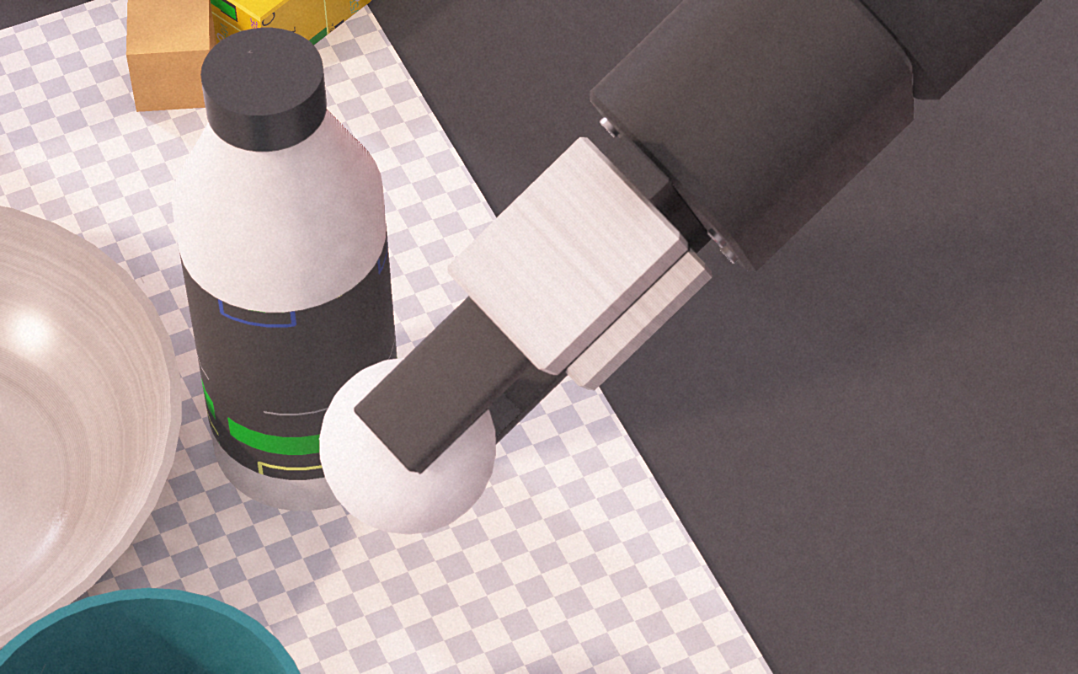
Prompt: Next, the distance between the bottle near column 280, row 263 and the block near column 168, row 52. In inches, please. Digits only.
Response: 7.1

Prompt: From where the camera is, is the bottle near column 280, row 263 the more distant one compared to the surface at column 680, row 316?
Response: no

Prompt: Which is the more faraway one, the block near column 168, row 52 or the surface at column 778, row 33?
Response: block near column 168, row 52

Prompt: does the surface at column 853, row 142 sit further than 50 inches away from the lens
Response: no

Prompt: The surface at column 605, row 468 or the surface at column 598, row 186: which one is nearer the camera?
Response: surface at column 598, row 186

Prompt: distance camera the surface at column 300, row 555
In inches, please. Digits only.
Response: 29.5

